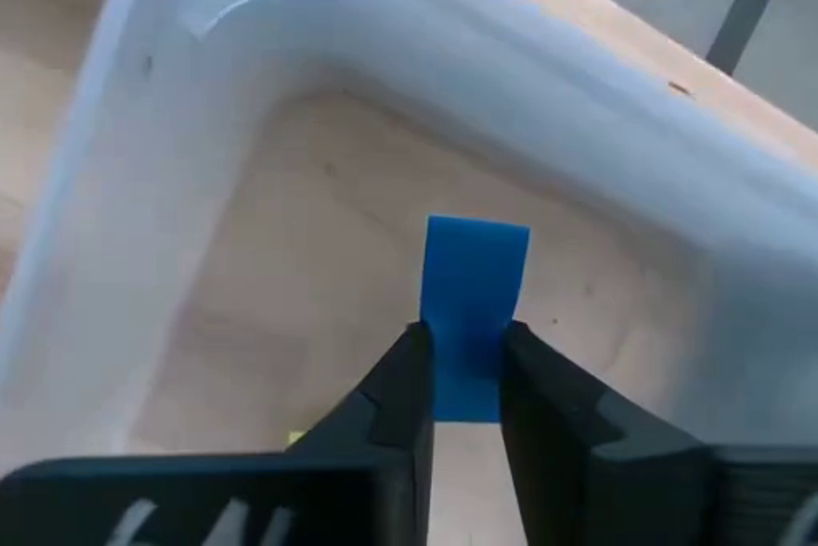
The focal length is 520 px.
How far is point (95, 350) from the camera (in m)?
0.11
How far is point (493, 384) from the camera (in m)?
0.10
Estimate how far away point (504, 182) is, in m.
0.13
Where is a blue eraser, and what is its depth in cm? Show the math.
Position in the image: (477, 289)
Endpoints: (421, 316), (508, 326)
Size in pixels = sqrt((508 - 421)^2 + (326 - 316)^2) = 88 px
Real size: about 1.7 cm
Depth = focal length * real size / size in pixels = 520 * 1.7 / 88 = 10.0 cm
